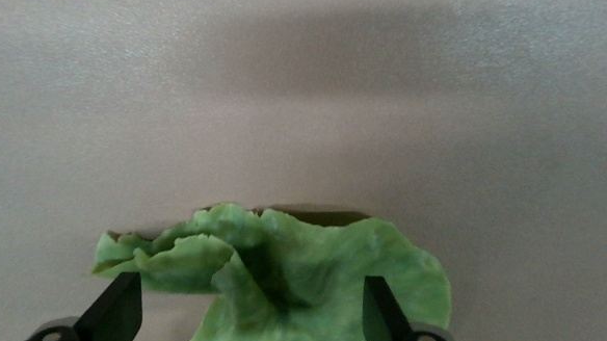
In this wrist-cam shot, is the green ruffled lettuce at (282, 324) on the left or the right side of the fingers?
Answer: I'm going with right.
